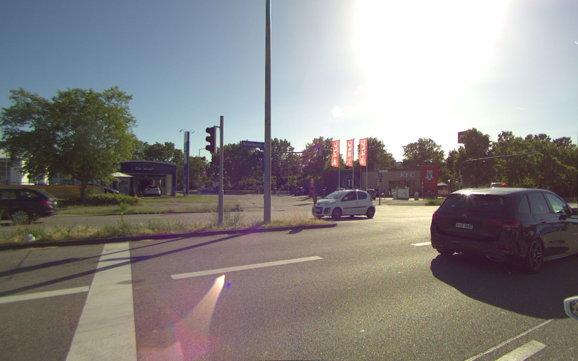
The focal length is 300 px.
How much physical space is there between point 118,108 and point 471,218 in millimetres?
23296

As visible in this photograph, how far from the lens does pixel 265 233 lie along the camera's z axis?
28.7 feet

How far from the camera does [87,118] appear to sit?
20.9 meters

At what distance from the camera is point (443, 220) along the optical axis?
5.60 metres

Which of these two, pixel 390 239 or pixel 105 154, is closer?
pixel 390 239

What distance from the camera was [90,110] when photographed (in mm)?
21194

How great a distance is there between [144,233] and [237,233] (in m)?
2.43

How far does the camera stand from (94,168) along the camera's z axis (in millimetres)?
23412

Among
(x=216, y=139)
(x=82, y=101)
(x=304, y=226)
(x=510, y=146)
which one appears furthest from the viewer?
(x=510, y=146)

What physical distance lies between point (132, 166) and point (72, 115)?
54.1 feet

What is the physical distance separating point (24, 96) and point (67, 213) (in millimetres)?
13015

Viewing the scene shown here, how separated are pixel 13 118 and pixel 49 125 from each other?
2.27m

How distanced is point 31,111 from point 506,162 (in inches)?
2562

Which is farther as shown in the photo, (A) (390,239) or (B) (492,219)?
(A) (390,239)

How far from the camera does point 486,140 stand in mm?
47409

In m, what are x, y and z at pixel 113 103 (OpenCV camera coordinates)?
(-13.83, -5.97, 23.10)

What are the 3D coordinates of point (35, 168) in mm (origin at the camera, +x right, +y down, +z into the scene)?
(-16974, -935, 19699)

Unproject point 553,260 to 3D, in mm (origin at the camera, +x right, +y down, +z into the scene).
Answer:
(5470, 1564, 6192)

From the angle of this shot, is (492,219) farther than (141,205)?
No

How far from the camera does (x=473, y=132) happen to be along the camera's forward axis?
47144 mm

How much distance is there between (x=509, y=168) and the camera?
53.5 metres

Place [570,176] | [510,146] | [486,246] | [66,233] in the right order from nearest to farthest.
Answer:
[486,246], [66,233], [510,146], [570,176]

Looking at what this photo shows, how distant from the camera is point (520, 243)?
5155 mm
